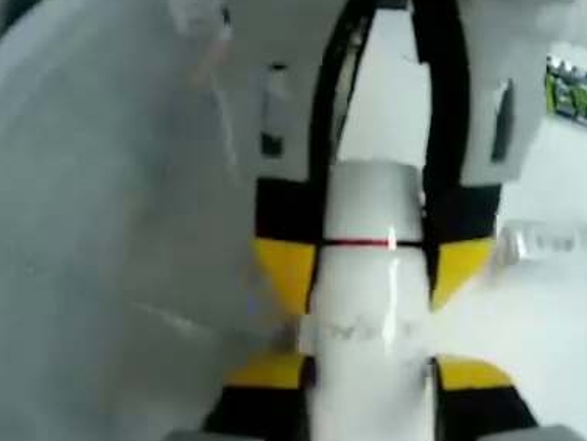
ok so the spot at (509, 326) and the spot at (404, 296), which one is further away from the camera in this shot
The spot at (509, 326)
Say how far the spot at (150, 295) is from the spot at (442, 352).
17.4 cm
What is the distance between the camera and the spot at (210, 106)?
27.3 cm
Say whether the spot at (128, 281) sits closer to the lens than the spot at (410, 234) does.
No
Could you tell me how far apart the spot at (410, 234) and the spot at (404, 296) really are?
2.3 cm
Distance of the spot at (442, 352) from the lens?
13.9 cm
